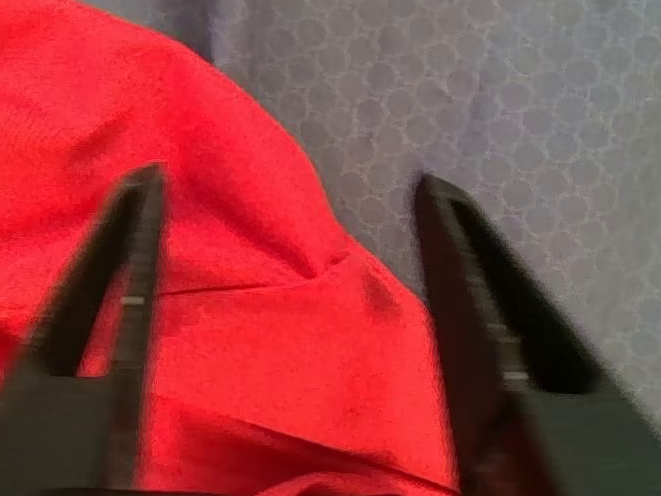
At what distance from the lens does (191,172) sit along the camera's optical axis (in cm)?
11.9

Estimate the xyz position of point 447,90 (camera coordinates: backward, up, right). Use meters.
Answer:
(-0.149, 0.036, 0.026)

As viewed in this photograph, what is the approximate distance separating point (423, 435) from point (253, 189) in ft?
0.19

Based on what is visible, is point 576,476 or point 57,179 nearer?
point 576,476

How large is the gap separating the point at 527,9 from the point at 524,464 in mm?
107

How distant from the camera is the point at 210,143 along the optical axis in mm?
120

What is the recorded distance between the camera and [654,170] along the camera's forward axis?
16.4 cm

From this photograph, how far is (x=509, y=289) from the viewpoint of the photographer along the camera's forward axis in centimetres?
9.9

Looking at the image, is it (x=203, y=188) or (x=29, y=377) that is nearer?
(x=29, y=377)

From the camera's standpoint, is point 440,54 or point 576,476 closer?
point 576,476

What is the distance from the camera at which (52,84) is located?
0.375 ft

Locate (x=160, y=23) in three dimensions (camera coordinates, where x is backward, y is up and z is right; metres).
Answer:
(-0.132, 0.048, -0.037)

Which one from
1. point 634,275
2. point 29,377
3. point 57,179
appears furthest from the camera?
point 634,275

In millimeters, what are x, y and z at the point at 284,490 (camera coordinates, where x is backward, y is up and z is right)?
(-125, -46, -9)

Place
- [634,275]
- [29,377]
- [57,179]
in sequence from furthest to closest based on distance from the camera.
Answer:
1. [634,275]
2. [57,179]
3. [29,377]

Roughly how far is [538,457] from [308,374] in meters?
0.05

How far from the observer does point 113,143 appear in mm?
115

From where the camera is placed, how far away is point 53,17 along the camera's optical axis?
117 millimetres

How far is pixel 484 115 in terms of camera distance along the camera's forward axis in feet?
0.50

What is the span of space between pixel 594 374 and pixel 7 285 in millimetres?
96

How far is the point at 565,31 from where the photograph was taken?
0.502 ft

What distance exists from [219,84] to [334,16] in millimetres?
34

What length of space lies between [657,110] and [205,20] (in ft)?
0.35
